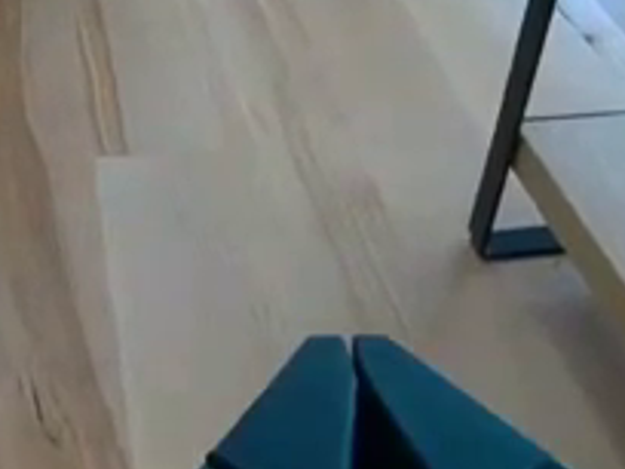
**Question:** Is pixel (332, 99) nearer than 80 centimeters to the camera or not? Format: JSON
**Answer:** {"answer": true}

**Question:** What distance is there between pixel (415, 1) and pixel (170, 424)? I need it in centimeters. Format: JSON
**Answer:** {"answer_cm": 23.8}

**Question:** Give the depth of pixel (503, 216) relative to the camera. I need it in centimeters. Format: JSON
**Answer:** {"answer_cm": 31.2}

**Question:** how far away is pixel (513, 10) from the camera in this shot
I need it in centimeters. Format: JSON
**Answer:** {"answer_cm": 42.1}

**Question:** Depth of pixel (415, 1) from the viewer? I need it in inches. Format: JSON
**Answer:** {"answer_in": 16.4}

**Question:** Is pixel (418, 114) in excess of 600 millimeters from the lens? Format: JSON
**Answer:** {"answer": false}

